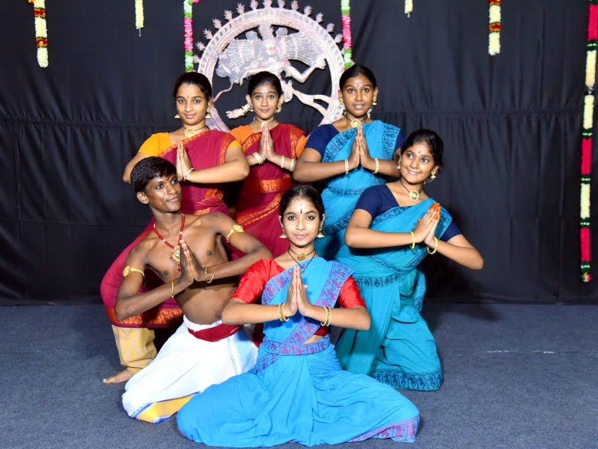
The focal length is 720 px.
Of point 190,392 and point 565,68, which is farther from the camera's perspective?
point 565,68

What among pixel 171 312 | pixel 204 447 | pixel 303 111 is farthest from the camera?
pixel 303 111

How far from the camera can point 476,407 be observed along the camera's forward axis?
10.8ft

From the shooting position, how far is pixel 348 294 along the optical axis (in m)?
3.00

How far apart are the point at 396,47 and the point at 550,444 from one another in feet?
9.91

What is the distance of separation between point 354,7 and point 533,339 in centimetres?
247

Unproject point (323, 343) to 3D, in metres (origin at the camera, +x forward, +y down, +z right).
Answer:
(3.03, 0.50, 0.10)

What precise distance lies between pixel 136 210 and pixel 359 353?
2.30m

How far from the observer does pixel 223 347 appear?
338 cm

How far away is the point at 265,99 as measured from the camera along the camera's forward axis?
3.86 metres

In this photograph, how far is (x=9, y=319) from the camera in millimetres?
4822

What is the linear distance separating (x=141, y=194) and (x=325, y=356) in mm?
1115

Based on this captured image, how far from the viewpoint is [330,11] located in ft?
16.2

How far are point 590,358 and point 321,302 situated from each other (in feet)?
6.09

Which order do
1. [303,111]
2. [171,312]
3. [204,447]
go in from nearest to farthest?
[204,447], [171,312], [303,111]

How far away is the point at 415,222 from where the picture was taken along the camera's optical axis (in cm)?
339

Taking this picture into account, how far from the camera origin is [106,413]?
3223 millimetres

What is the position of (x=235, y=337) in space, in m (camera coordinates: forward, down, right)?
(3.43, 0.53, -0.30)

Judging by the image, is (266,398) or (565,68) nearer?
(266,398)

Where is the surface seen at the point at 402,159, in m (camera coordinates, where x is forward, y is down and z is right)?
(3.41, -0.30, 0.49)

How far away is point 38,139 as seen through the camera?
511cm

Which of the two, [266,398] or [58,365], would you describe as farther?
[58,365]

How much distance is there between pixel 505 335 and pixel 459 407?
1.25m
